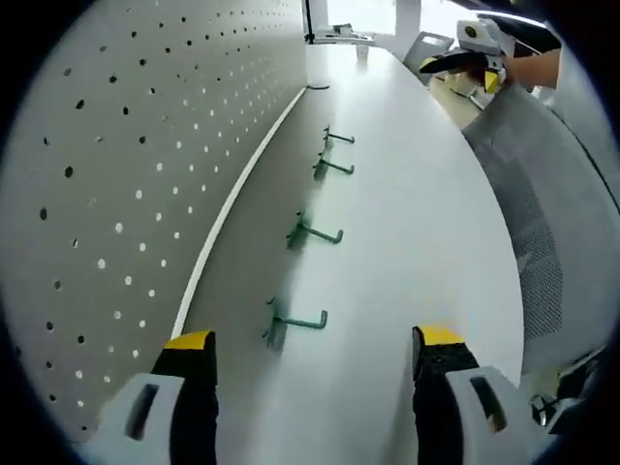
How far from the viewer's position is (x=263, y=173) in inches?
9.54

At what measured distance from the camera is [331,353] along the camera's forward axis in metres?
0.138

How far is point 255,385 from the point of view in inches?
4.93

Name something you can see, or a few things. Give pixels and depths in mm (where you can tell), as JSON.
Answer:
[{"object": "white table", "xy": [417, 222], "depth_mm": 193}, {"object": "pegboard", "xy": [116, 144]}]

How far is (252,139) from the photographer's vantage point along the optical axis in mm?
238

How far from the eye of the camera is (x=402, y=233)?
0.187 meters

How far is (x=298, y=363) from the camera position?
0.441ft

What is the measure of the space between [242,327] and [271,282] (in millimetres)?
47

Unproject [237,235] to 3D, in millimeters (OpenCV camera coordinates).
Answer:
(-75, -1, 197)

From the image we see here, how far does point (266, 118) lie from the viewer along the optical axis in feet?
0.865

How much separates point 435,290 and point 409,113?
35.5 centimetres

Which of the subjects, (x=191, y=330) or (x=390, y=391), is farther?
(x=191, y=330)

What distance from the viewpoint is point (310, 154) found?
257 millimetres

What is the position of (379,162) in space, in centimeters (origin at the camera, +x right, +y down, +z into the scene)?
(8.7, -9.7, 24.4)

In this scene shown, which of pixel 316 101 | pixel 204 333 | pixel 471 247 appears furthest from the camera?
pixel 316 101

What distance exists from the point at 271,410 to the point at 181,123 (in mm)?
234

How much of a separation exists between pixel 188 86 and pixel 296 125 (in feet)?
0.725

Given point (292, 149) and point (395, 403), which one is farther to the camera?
point (292, 149)
